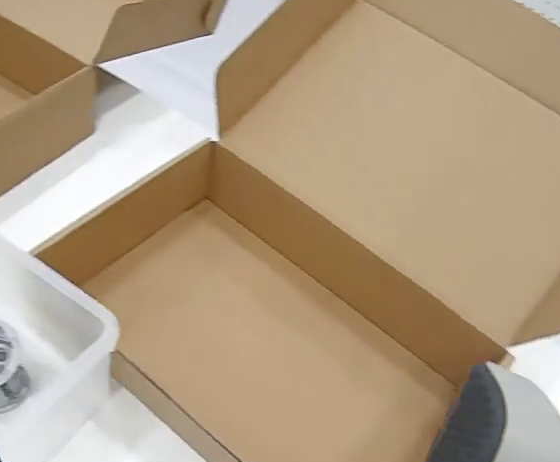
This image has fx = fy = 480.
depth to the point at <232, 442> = 33 cm.
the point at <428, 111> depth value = 46 cm.
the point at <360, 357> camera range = 40 cm.
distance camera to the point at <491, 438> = 8 cm.
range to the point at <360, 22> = 49 cm.
